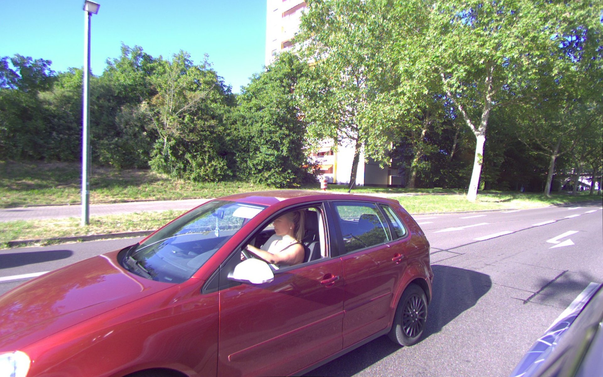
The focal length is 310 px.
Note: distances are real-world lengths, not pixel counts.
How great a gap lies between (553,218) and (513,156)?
39.6 m

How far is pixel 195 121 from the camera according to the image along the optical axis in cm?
1977

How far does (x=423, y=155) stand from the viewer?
1685 inches

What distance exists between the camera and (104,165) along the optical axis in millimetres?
18530

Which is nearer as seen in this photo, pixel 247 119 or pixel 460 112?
pixel 247 119

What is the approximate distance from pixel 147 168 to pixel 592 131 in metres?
45.5

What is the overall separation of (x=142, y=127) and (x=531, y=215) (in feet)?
75.7

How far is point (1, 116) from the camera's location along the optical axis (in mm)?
17526

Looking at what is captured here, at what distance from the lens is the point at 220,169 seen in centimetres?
2076

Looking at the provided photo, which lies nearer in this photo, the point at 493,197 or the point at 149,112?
the point at 149,112

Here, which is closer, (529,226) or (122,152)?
(529,226)

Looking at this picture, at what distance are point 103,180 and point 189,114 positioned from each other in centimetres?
593

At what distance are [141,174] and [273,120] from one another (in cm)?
989

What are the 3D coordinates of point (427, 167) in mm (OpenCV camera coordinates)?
(16084, -2084, 38440)

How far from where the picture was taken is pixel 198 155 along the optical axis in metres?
20.2

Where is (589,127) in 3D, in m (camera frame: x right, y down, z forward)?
(29.54, -5.58, 31.57)

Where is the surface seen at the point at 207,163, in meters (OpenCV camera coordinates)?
(-5.89, -1.32, 20.32)

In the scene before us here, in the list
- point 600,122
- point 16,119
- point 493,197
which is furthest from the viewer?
point 600,122

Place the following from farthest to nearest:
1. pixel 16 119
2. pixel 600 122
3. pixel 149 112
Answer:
pixel 600 122 → pixel 149 112 → pixel 16 119

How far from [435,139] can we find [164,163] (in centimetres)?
3479

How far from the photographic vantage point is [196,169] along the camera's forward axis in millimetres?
19935

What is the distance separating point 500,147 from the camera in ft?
137

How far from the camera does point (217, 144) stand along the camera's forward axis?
69.6 feet
